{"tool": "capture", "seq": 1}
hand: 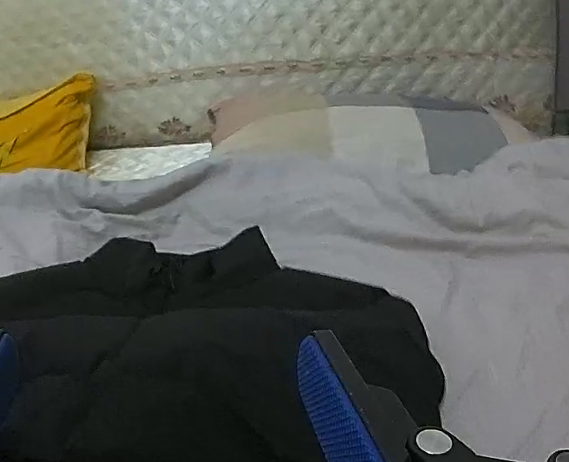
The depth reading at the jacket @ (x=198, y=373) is 33.7 centimetres.
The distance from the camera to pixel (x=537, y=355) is 49.0 centimetres.
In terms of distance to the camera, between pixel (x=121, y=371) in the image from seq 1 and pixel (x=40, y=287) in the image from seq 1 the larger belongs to pixel (x=40, y=287) in the image from seq 1.
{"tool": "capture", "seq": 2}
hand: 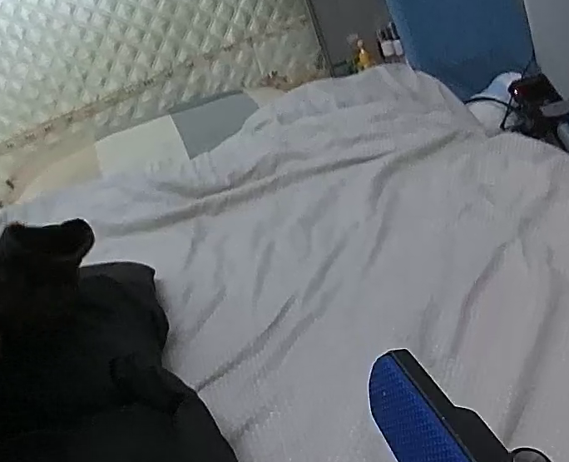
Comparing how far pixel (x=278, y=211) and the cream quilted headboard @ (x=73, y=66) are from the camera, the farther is the cream quilted headboard @ (x=73, y=66).
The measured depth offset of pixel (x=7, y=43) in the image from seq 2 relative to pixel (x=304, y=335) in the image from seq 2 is 60.9 centimetres.
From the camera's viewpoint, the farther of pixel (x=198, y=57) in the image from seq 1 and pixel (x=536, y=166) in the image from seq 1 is pixel (x=198, y=57) in the image from seq 1.
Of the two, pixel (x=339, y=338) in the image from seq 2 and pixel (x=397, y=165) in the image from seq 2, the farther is pixel (x=397, y=165) in the image from seq 2.
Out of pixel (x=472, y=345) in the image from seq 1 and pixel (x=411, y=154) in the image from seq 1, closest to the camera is pixel (x=472, y=345) in the image from seq 1.
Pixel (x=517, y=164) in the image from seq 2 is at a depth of 59.0 centimetres.
